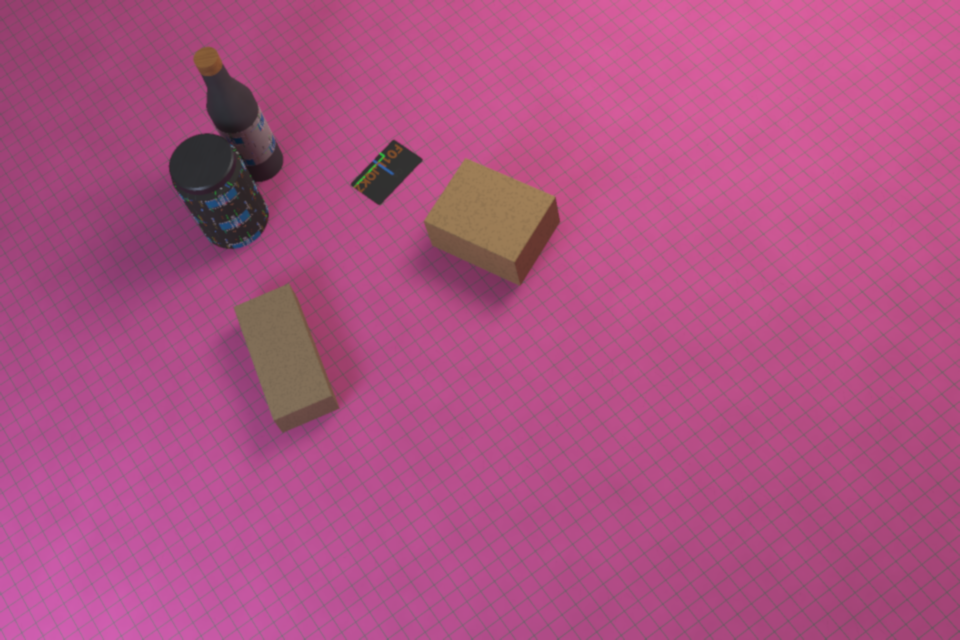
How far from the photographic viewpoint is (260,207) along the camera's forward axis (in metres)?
1.75

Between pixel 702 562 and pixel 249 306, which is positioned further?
pixel 249 306

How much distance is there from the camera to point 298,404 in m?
1.62

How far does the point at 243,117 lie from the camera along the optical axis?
169.9cm

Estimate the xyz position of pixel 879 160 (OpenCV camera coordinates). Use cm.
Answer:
(48.9, -19.5, 170.1)

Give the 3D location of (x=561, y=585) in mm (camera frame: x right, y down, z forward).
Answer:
(90, 292, 1528)

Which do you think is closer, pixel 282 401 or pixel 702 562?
pixel 702 562

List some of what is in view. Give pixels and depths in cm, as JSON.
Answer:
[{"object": "box", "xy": [492, 221], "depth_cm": 167.1}, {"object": "bottle", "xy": [238, 117], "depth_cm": 169.5}]

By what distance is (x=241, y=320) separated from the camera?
168.6 cm

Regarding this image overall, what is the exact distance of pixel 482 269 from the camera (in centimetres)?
171.5

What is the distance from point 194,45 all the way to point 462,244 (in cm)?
54.0

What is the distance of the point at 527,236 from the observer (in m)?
1.66

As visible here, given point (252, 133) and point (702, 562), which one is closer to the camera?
point (702, 562)

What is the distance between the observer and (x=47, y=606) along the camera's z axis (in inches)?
63.18

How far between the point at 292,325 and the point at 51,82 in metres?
0.57

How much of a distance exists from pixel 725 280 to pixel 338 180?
0.52 metres

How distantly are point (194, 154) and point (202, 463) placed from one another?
0.37 metres

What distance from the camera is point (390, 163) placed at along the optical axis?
1.80m
